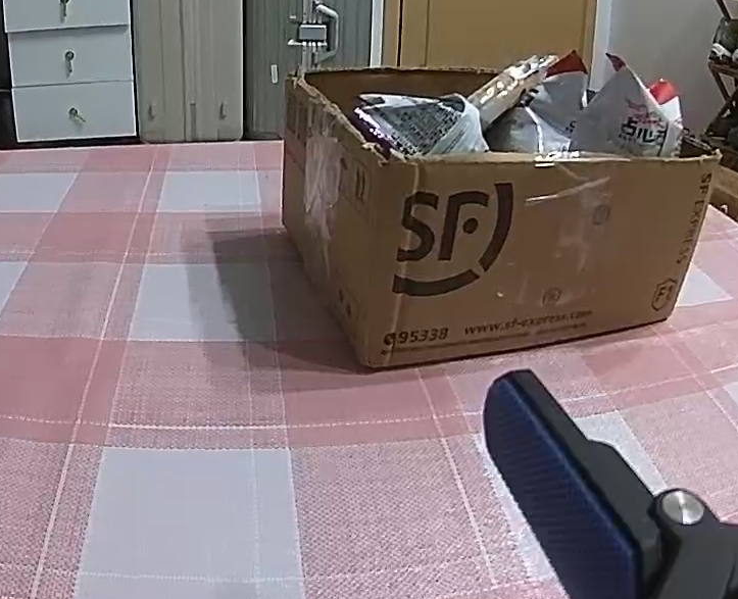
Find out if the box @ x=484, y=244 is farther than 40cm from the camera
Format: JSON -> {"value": false}
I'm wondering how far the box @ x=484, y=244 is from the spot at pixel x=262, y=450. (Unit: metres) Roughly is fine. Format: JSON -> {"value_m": 0.12}
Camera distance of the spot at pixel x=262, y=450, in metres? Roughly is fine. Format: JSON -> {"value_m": 0.24}
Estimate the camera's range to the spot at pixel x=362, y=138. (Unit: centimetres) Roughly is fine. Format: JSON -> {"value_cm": 28}
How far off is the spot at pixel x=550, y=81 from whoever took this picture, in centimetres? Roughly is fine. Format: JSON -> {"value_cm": 33}
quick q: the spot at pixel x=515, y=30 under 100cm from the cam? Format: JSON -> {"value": false}
